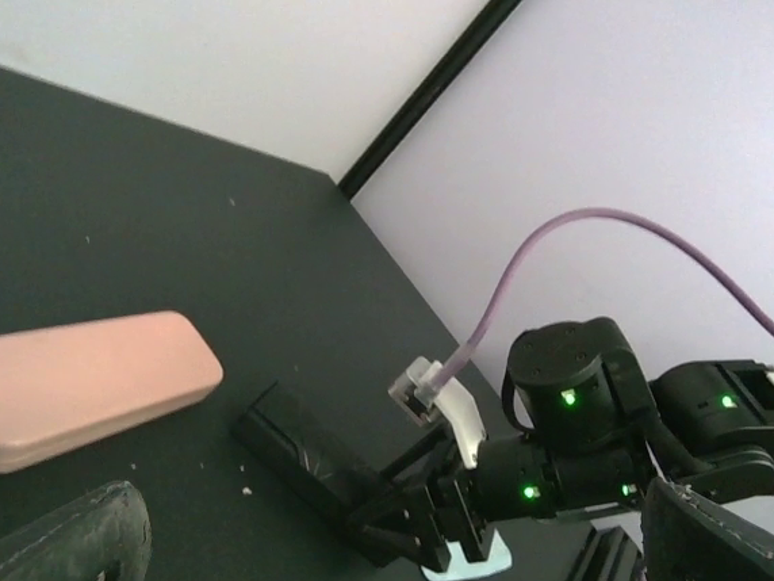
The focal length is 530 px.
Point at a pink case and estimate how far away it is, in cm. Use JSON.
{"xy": [48, 392], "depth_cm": 28.4}
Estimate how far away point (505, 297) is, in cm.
86.2
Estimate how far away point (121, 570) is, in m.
0.09
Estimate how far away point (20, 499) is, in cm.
27.0
